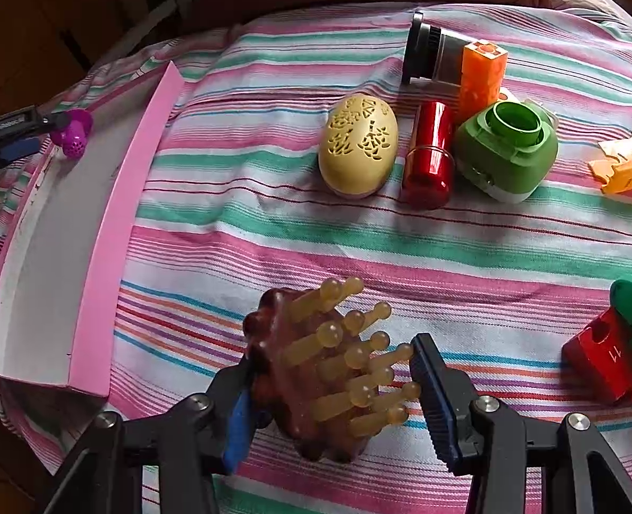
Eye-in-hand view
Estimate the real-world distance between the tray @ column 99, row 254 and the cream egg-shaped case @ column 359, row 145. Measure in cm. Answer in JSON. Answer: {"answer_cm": 15.9}
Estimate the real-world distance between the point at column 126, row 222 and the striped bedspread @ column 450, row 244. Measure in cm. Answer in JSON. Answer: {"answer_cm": 19.9}
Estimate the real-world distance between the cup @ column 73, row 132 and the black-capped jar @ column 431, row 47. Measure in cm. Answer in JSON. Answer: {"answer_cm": 36.9}
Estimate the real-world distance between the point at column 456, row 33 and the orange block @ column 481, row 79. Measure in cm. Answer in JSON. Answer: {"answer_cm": 6.0}
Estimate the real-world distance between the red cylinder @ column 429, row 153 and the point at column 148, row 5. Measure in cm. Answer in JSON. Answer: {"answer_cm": 130.4}
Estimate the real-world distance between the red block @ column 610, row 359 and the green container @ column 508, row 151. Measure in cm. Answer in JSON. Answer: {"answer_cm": 10.8}
